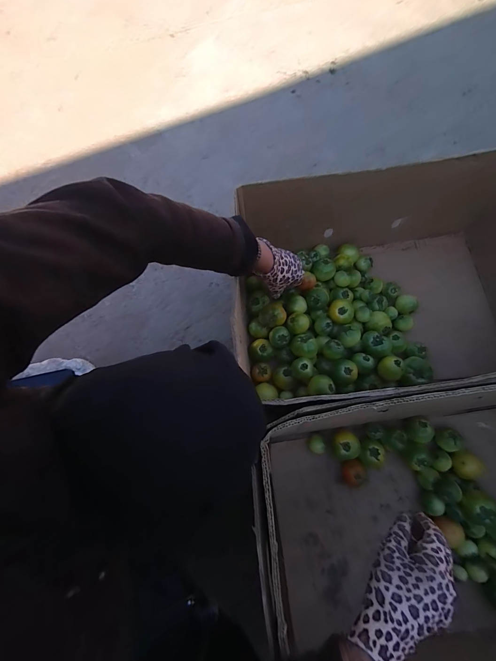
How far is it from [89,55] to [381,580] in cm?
159.3

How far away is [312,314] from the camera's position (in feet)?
1.949

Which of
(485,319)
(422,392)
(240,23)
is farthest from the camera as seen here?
(240,23)

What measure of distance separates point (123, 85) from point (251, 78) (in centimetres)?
40.7

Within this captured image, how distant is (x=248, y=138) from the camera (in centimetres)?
83.0

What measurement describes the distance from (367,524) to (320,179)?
0.575 meters

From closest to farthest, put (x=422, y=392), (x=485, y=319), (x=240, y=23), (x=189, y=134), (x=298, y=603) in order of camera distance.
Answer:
1. (x=422, y=392)
2. (x=298, y=603)
3. (x=485, y=319)
4. (x=189, y=134)
5. (x=240, y=23)

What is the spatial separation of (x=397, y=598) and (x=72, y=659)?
0.288 meters

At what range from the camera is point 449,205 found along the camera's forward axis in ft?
1.921

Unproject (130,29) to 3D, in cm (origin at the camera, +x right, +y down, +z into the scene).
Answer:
(-39.1, -101.4, 104.8)

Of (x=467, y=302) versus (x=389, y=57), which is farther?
(x=389, y=57)

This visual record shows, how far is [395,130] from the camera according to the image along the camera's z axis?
0.797 metres

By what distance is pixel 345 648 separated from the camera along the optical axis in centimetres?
25.9

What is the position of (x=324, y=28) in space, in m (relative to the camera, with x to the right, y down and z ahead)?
(0.248, -0.952, 0.957)

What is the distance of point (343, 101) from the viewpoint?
2.734ft

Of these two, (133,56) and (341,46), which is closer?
(341,46)

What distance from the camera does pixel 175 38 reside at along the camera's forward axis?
3.341ft

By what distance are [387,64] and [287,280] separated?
0.836 meters

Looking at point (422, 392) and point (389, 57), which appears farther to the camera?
point (389, 57)

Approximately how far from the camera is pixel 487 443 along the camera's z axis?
0.509 meters

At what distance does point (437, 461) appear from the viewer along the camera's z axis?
48.1 cm

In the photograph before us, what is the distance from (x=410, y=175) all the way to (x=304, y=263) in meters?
0.226

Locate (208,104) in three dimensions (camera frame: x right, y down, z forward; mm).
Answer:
(-111, -663, 899)
